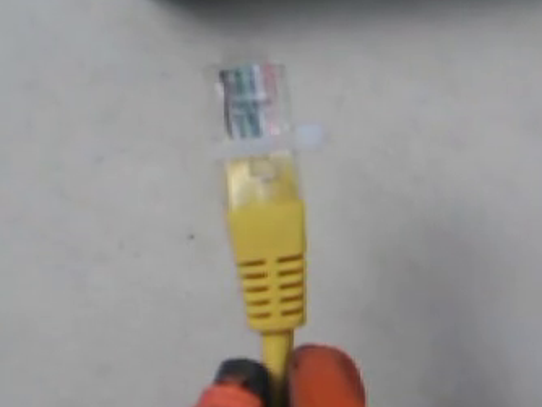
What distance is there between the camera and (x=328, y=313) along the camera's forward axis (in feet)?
0.551

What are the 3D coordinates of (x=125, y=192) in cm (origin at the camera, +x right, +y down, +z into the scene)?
(-3.0, -0.2, 16.4)

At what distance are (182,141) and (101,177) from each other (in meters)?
0.018

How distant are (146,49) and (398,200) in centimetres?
6.0

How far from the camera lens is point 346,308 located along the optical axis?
16.8cm

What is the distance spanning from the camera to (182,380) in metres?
0.168

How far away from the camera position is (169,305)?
0.545 feet

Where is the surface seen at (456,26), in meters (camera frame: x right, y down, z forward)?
(0.038, -0.036, 0.165)

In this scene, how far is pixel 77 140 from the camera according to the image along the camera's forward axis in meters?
0.162

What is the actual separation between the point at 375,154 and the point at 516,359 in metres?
0.053

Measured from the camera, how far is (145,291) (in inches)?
6.52

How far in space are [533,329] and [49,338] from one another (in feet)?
0.332

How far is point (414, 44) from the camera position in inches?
6.48

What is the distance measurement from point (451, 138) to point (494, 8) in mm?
28

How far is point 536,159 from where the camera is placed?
0.168 metres

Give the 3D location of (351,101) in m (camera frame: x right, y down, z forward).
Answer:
(0.017, -0.021, 0.165)

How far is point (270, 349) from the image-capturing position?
0.113 m

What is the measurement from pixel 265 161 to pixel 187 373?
7.4cm
